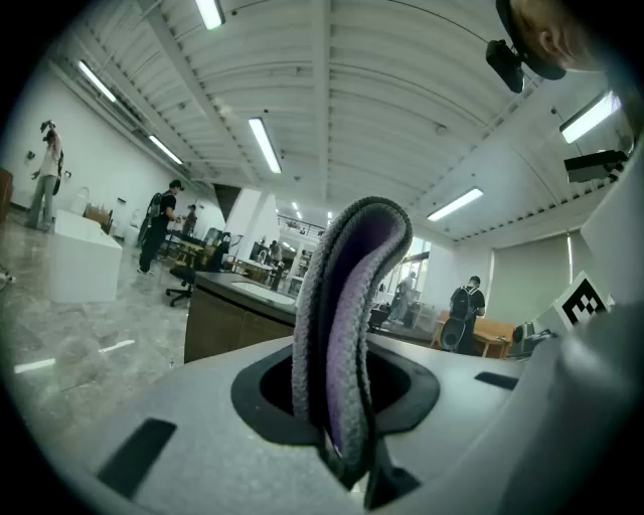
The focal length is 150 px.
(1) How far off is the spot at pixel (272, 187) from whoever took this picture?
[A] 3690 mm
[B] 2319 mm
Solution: [A]
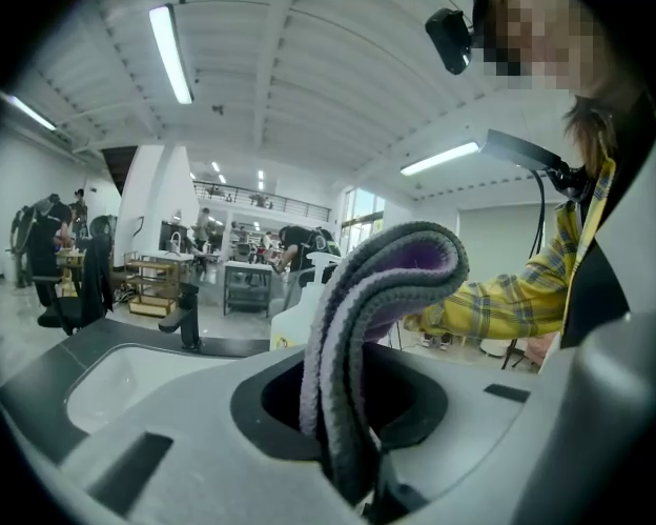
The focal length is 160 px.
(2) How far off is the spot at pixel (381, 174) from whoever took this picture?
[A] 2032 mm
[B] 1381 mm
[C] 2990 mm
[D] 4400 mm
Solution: [C]
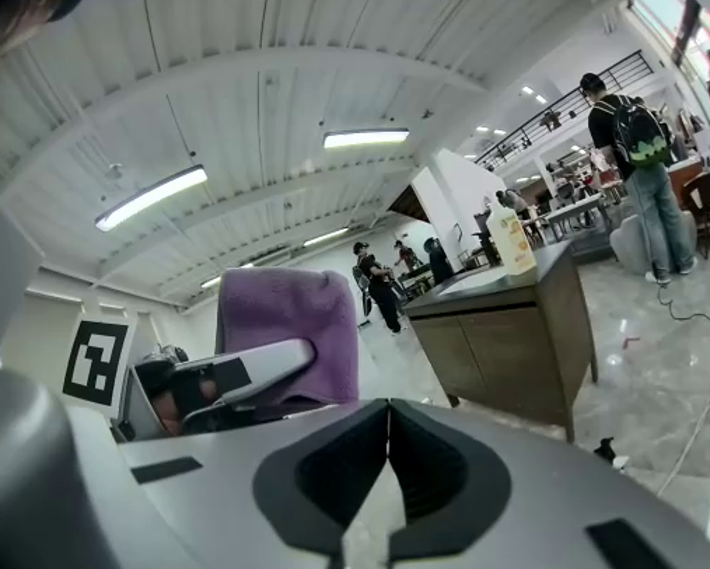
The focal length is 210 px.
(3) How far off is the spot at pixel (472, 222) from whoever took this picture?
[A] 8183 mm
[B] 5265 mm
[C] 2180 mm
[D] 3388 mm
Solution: [D]
